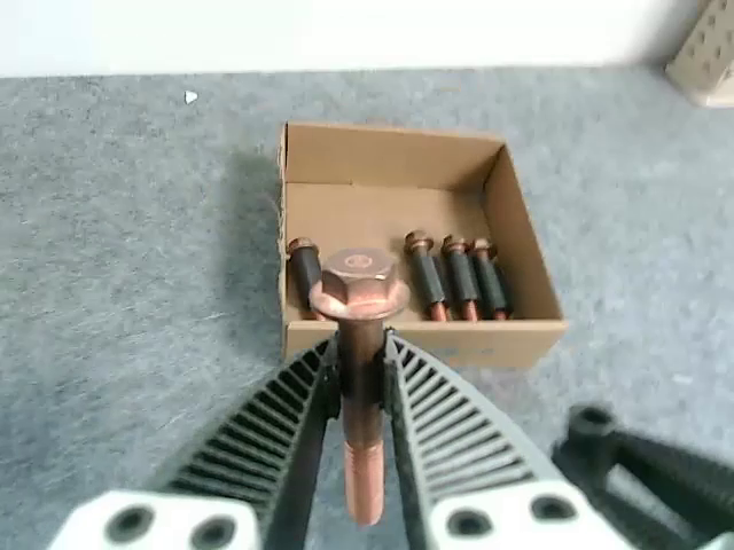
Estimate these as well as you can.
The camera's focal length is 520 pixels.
Operator: In this picture, how far from the camera is the bolt @ (361, 292)?
A) 9.2 inches
B) 4.2 inches
Robot: B
Operator: dist the spot at pixel (162, 165) to the bolt @ (361, 292)?
A) 25.6 inches
B) 12.2 inches
Robot: B
Operator: Range to the spot at pixel (162, 165)?
A) 14.5 inches
B) 3.5 inches
C) 7.1 inches
Robot: A
Operator: i need the depth for the spot at pixel (376, 38)
A) 18.0 inches
B) 10.1 inches
Robot: A
Operator: Tell me which of the spot at pixel (526, 380) and the spot at pixel (587, 214) sits nearer to the lens.
A) the spot at pixel (526, 380)
B) the spot at pixel (587, 214)
Robot: A
